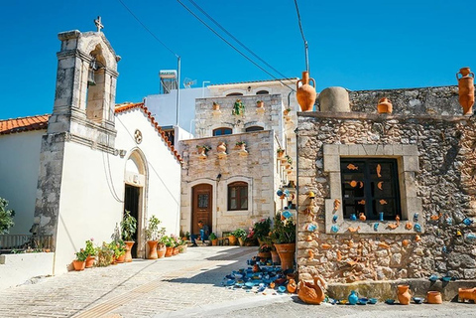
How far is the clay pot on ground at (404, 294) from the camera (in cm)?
635.2
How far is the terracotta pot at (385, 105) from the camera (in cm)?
734.0
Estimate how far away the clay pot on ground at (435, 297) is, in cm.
638.9
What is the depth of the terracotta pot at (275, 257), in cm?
813.7
